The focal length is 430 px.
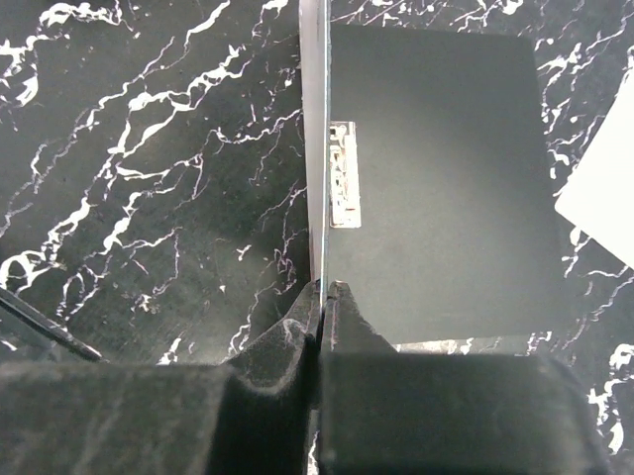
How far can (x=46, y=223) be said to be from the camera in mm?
361

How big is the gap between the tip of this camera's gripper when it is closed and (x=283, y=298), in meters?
0.223

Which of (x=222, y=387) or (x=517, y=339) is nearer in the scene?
(x=222, y=387)

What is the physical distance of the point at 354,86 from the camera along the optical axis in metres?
0.408

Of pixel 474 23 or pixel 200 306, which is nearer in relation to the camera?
pixel 200 306

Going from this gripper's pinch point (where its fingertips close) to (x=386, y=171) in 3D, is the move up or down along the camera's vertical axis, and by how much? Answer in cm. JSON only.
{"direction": "up", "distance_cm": 8.0}

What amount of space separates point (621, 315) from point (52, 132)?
545mm

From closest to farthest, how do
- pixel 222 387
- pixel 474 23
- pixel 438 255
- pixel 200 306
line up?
pixel 222 387 < pixel 200 306 < pixel 438 255 < pixel 474 23

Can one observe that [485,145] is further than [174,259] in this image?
Yes

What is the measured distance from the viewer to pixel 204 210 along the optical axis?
0.374m

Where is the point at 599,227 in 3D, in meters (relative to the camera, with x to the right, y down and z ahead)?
(0.285, -0.011, 0.410)

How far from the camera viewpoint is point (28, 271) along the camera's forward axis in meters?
0.353

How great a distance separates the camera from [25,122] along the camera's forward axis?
37.3 centimetres

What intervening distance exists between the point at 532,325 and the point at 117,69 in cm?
44.0

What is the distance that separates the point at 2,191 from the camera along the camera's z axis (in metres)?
0.362

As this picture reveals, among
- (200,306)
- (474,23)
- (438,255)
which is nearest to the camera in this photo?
(200,306)

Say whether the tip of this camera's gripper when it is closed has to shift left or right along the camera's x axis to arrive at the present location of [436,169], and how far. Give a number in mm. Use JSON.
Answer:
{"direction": "right", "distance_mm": 111}

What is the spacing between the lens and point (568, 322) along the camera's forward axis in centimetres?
39.0

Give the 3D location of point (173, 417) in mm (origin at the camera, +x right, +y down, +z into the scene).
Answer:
(-10, 13, 31)

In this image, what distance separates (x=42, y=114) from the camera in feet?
1.233

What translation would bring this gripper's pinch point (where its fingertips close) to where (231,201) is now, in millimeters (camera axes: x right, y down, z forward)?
(-76, -50, 229)

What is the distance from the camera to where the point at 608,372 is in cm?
38.6

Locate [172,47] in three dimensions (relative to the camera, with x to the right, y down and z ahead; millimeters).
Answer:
(-129, -172, 397)

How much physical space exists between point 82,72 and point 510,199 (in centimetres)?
40.5

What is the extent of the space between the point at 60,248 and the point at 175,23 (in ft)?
0.732

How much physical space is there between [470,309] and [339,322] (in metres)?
0.314

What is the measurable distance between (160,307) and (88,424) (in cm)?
34.7
